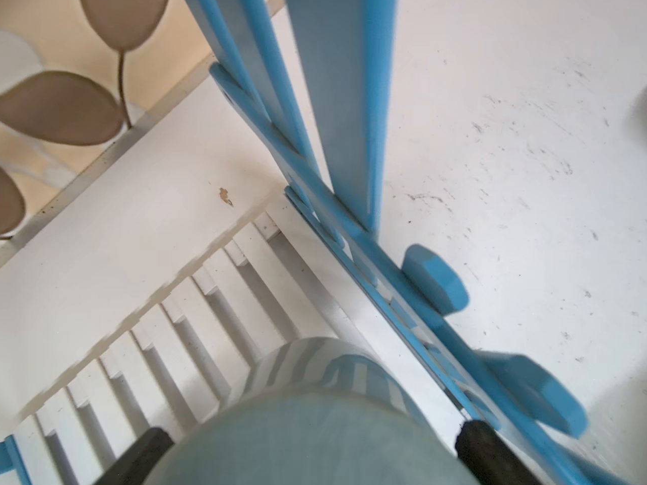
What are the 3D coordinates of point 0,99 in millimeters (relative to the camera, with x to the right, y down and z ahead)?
(-246, -101, 250)

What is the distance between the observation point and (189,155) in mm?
323

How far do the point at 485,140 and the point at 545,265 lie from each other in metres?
0.10

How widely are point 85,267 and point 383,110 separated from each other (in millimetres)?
330

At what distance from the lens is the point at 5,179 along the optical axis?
0.29m

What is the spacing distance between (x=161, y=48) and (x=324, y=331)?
27.6 centimetres

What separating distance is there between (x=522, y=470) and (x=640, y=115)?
0.32 m

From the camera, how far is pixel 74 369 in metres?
0.28

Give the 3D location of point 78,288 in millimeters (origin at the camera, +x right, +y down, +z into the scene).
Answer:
(-224, 39, 298)

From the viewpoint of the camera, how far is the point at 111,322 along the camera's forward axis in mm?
285

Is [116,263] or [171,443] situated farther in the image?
[116,263]

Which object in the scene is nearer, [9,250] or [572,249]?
[572,249]

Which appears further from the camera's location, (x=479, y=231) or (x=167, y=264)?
(x=167, y=264)

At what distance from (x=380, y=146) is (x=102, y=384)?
28.5 cm

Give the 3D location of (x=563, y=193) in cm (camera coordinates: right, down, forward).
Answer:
(18.1, -3.4, 26.7)

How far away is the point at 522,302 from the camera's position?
0.818 ft

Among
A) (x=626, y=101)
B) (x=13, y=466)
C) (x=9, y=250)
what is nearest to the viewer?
(x=13, y=466)

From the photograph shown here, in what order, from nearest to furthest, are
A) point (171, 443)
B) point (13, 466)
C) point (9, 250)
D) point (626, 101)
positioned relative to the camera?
point (171, 443), point (13, 466), point (626, 101), point (9, 250)

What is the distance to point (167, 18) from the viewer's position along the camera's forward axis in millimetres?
295

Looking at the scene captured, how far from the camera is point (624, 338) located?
236mm

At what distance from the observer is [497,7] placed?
0.32 m

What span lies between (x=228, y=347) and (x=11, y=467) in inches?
6.88

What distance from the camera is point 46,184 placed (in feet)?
1.03
